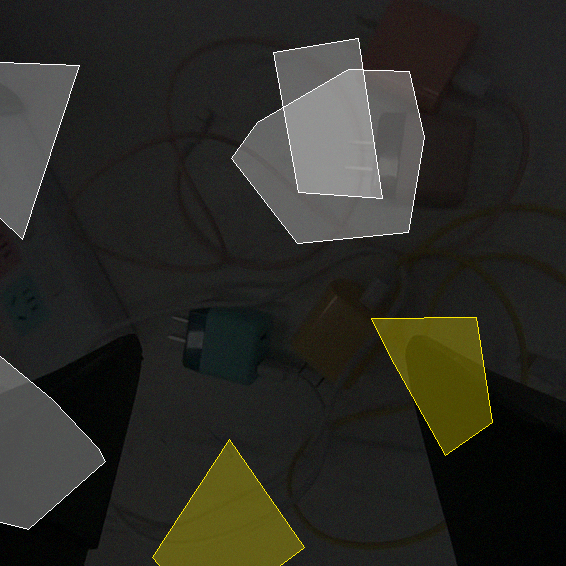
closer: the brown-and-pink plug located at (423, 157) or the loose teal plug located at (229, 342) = brown-and-pink plug
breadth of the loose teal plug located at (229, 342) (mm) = 49
